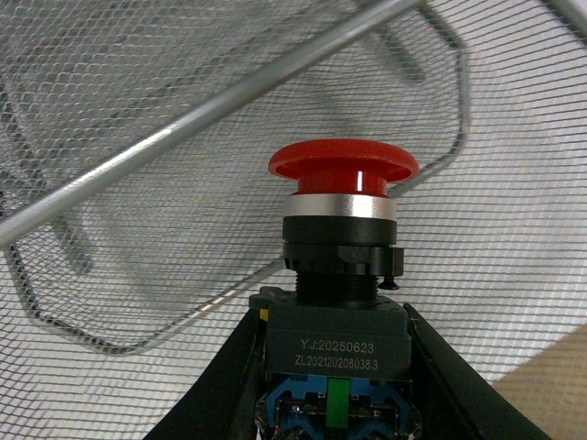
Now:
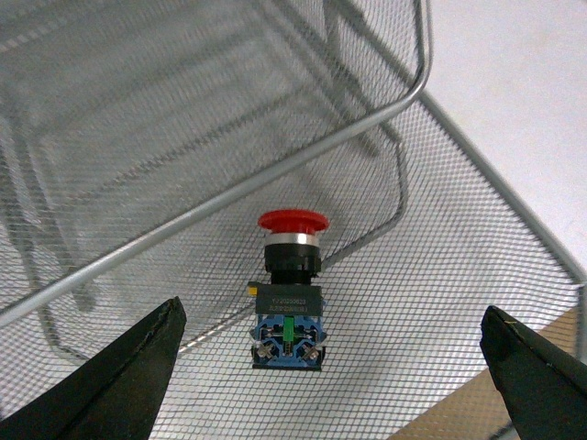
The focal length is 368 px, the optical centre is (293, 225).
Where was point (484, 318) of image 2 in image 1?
on the gripper
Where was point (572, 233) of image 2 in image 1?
out of view
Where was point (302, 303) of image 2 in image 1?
moved
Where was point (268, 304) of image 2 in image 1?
moved
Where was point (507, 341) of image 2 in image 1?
on the gripper
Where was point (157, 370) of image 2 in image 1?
on the gripper
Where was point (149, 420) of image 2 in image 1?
on the gripper
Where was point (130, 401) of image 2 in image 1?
on the gripper
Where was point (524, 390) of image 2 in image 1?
on the gripper
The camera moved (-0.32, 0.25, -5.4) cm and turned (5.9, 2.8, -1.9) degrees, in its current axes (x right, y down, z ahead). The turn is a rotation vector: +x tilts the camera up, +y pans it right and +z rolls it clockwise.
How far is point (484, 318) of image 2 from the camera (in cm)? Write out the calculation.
Same point in image 1: it moves with the camera, so can't triangulate
Depth by eye ≈ 10.1 cm
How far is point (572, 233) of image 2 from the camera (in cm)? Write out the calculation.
Same point in image 1: out of view, so can't triangulate
Depth by eye ≈ 24.9 cm
